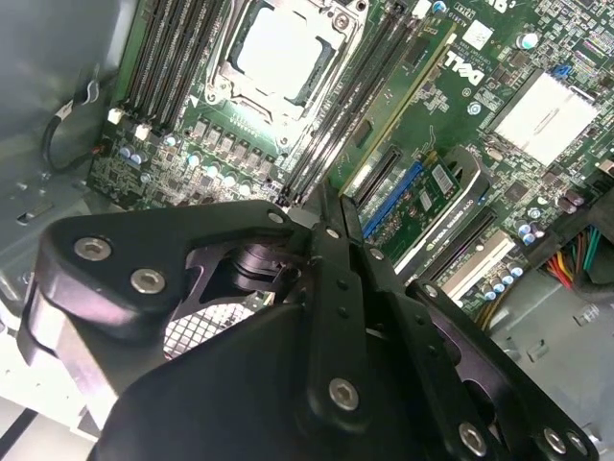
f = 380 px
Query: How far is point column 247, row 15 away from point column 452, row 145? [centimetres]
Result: approx. 15.2 cm
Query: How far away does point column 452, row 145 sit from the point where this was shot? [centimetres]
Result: approx. 25.1 cm
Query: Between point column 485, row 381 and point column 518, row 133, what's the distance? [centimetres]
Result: approx. 18.2 cm
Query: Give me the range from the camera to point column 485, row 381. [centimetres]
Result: approx. 10.1 cm
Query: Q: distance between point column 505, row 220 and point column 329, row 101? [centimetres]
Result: approx. 15.1 cm
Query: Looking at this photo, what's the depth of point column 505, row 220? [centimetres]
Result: approx. 27.1 cm
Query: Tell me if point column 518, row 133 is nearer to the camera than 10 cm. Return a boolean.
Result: false
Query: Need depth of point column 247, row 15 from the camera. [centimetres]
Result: approx. 22.3 cm
